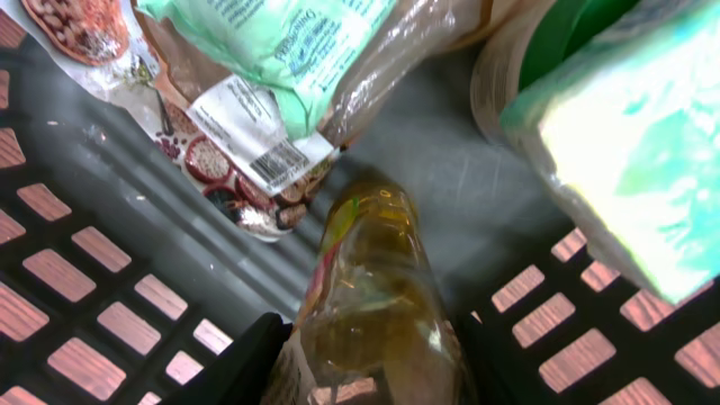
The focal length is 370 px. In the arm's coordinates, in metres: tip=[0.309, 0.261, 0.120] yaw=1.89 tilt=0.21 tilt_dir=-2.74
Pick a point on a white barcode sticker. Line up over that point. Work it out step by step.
White barcode sticker: at (276, 158)
Going straight down, the gripper lands at: (363, 220)
Error right in the image ~ -0.036 m
Error up in the image ~ 0.037 m
Image right, in the arm's axes = (cos(yaw), sin(yaw)) = (cos(1.89), sin(1.89)) = (-0.314, 0.949)
Image up, in the arm's axes = (-sin(yaw), cos(yaw)) = (-0.949, -0.314)
Move = error right * image right + error up * image up = -0.036 * (-0.314, 0.949) + 0.037 * (-0.949, -0.314) = (-0.024, -0.046) m
New position = tip + move = (0.309, 0.261) + (-0.024, -0.046) = (0.285, 0.215) m
Length of the move = sqrt((-0.024)**2 + (-0.046)**2) = 0.052 m
Lined up to begin with (within 0.02 m)? 0.052 >= 0.02, so no
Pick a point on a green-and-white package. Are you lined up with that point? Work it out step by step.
Green-and-white package: at (630, 146)
Going straight down, the gripper lands at: (363, 220)
Error right in the image ~ 0.052 m
Error up in the image ~ 0.050 m
Image right, in the arm's axes = (cos(yaw), sin(yaw)) = (cos(1.89), sin(1.89)) = (-0.314, 0.949)
Image up, in the arm's axes = (-sin(yaw), cos(yaw)) = (-0.949, -0.314)
Move = error right * image right + error up * image up = 0.052 * (-0.314, 0.949) + 0.050 * (-0.949, -0.314) = (-0.064, 0.034) m
New position = tip + move = (0.309, 0.261) + (-0.064, 0.034) = (0.245, 0.295) m
Length of the move = sqrt((-0.064)**2 + 0.034**2) = 0.072 m
Lined up (within 0.02 m)? 0.072 >= 0.02, so no
